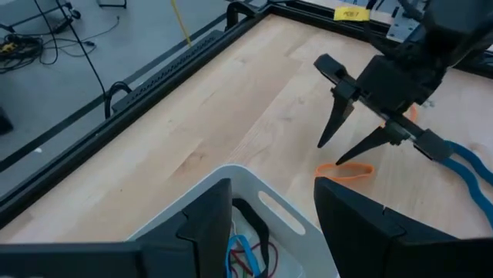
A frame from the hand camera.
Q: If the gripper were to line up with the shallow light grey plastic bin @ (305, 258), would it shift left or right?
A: right
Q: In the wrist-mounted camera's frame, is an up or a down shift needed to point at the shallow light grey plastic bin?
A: down
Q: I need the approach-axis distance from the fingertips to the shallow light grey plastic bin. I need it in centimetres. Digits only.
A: 9.5
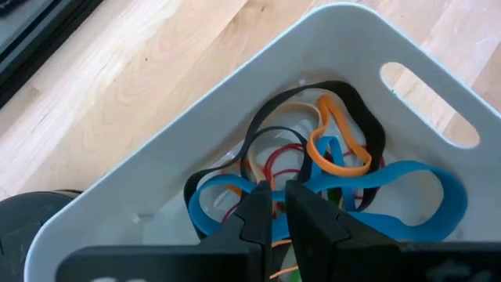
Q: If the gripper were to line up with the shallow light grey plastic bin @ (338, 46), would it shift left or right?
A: right
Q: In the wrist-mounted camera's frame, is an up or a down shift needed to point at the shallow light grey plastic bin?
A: up
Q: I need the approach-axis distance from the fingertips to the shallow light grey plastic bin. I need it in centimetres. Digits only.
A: 5.4
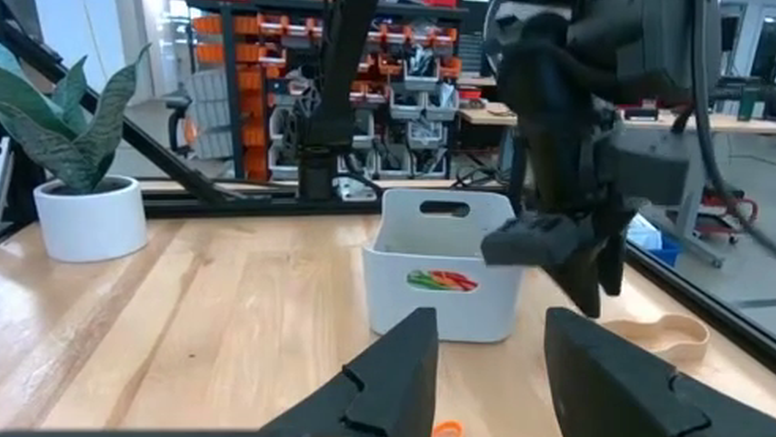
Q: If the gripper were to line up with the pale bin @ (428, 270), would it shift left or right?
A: left
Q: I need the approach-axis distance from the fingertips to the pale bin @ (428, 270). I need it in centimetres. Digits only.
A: 27.3
